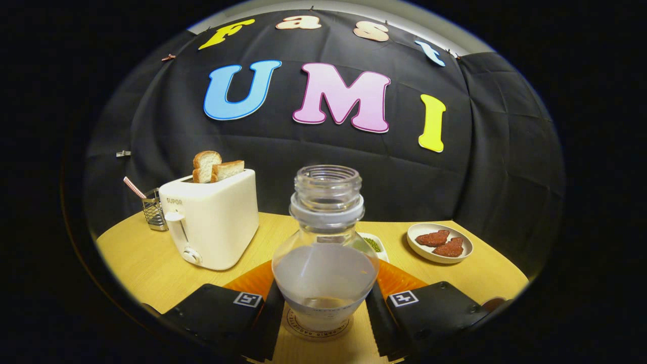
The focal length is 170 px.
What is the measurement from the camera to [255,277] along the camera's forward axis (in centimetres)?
9.3

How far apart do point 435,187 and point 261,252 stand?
2.414ft

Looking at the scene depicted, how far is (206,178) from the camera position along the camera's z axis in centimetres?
26.4

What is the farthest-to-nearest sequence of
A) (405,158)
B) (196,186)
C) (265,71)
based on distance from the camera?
(405,158) → (265,71) → (196,186)

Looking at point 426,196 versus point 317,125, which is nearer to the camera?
point 317,125

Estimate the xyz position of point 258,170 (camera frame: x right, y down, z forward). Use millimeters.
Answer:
(-228, -70, 517)

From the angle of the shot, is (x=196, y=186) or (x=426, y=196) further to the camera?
(x=426, y=196)

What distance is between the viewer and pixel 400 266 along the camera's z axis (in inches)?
11.02

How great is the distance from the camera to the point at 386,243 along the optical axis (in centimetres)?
37.3

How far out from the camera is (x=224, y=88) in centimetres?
40.4

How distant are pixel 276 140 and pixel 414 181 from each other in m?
0.55

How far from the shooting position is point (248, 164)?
1.657 feet

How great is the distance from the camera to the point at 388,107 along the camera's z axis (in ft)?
1.70

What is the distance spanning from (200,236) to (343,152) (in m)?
0.49

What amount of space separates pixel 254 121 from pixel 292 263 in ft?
1.76

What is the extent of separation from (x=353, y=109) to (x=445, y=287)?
0.58m

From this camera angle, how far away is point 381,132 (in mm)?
539

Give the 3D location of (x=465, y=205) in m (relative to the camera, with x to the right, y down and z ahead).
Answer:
(0.761, 0.107, 0.670)

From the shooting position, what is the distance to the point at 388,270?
0.340ft

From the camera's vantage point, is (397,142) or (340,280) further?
(397,142)

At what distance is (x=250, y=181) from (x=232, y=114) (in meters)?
0.34

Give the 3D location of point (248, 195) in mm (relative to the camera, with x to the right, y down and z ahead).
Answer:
(-165, 18, 321)

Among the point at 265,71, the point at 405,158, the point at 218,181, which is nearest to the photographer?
the point at 218,181
